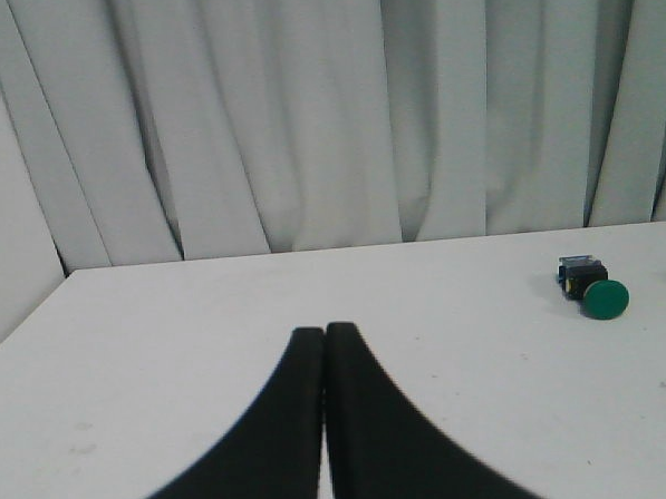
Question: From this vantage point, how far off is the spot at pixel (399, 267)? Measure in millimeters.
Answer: 634 mm.

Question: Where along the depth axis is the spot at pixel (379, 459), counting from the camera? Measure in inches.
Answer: 2.7 in.

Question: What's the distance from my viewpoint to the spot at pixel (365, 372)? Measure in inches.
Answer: 3.8 in.

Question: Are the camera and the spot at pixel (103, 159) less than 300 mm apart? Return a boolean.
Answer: False

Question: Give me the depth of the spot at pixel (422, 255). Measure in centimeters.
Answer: 65.8 cm.

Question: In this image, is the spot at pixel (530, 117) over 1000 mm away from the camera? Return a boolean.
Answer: False

